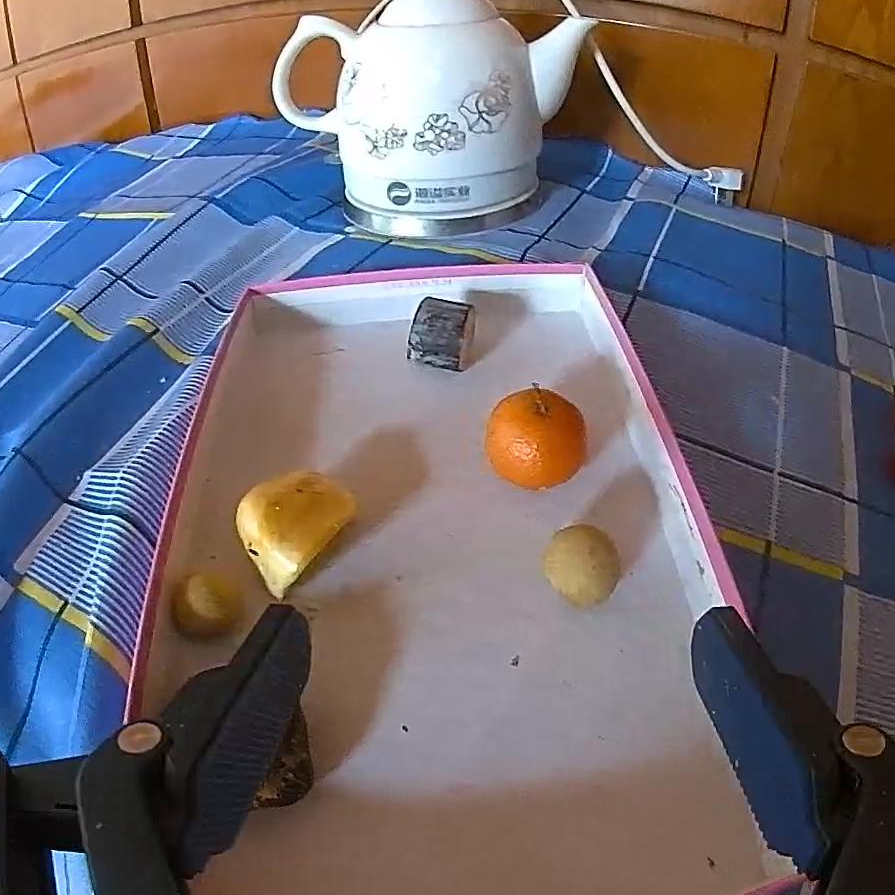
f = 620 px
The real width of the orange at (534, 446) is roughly 39 mm.
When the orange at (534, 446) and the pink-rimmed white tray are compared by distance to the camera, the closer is the pink-rimmed white tray.
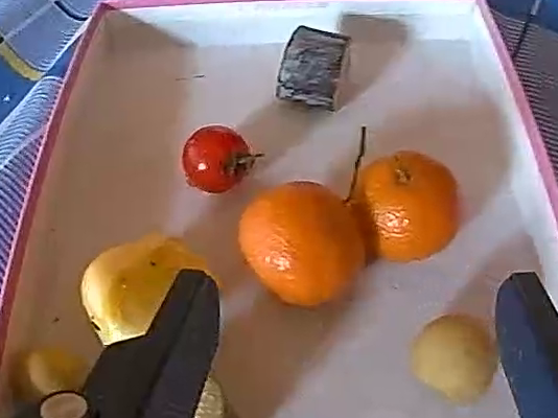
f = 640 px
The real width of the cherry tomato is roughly 28 mm.
